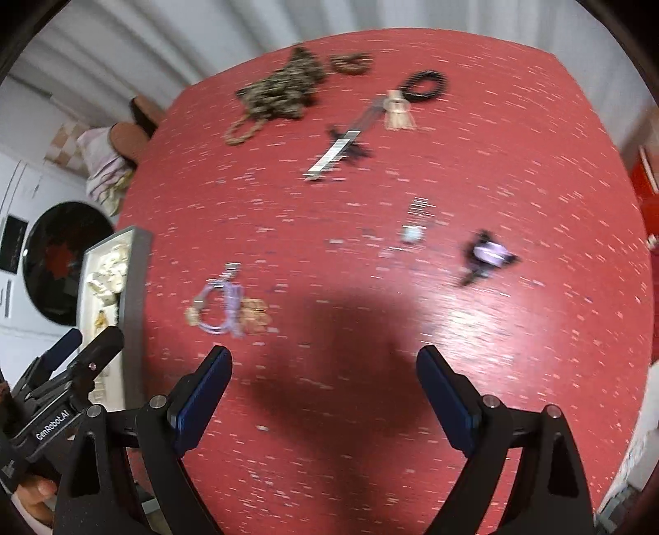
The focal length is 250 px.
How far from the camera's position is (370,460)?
0.152m

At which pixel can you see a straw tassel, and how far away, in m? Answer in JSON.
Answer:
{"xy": [398, 113], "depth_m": 0.194}

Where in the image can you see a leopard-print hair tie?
(284, 91)

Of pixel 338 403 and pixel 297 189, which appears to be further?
pixel 297 189

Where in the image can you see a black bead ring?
[426, 84]

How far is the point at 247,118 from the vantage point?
0.263 meters

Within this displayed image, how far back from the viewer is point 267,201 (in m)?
0.223

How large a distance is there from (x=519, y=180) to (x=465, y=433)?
200mm

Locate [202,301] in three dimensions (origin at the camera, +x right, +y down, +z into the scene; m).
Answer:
(-0.112, 0.018, 0.216)

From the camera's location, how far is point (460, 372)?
0.146 meters

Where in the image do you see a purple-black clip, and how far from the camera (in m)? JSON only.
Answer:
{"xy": [488, 253], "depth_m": 0.130}

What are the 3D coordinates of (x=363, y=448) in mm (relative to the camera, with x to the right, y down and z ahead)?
(29, 122, 155)

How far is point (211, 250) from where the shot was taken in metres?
0.234

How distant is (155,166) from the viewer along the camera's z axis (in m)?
0.325

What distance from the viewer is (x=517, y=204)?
5.94 inches

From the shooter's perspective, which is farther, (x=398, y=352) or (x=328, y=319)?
(x=328, y=319)

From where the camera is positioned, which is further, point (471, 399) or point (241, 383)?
point (241, 383)

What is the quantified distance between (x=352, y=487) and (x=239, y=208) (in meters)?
0.268

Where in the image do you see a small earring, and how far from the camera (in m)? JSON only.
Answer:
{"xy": [414, 231], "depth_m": 0.168}

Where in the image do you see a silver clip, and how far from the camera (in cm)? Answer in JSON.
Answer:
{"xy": [338, 148], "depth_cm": 20.1}

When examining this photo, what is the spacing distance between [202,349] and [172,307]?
0.213 feet

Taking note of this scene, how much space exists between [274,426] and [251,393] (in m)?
0.034

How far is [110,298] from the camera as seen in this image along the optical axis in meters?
0.246
